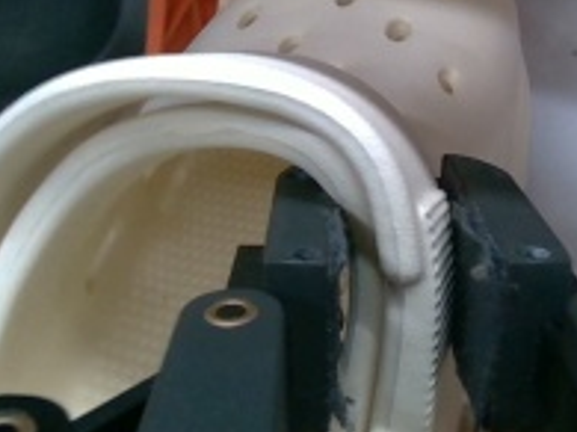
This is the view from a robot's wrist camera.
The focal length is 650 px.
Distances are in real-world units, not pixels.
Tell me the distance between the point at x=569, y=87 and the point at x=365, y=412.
17.1 centimetres

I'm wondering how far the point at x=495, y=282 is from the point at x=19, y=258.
8.9 centimetres

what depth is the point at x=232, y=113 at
9.9 centimetres

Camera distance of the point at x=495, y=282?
7.6 centimetres

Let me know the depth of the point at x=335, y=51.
14.8 centimetres

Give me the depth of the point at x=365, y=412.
9.1 centimetres

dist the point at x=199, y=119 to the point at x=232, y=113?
0.7 centimetres

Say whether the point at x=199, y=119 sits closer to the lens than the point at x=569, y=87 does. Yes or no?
yes

